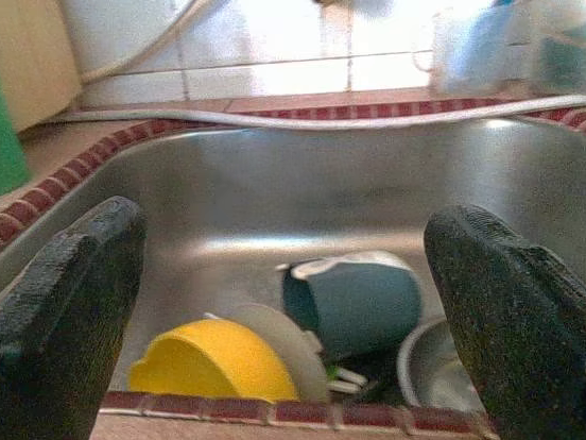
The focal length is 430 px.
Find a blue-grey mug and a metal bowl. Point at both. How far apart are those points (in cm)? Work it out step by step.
Blue-grey mug: pixel (356, 301), depth ≈ 29.5 cm
Metal bowl: pixel (430, 357), depth ≈ 30.7 cm
Offset across the image ≈ 7.1 cm
Depth offset = 30.7 - 29.5 = 1.2 cm
Distance = √(offset across the image² + depth offset²) = √(7.1² + 1.2²) = 7.2 cm
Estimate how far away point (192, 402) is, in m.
0.13
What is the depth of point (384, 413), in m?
0.12
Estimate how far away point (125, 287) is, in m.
0.09
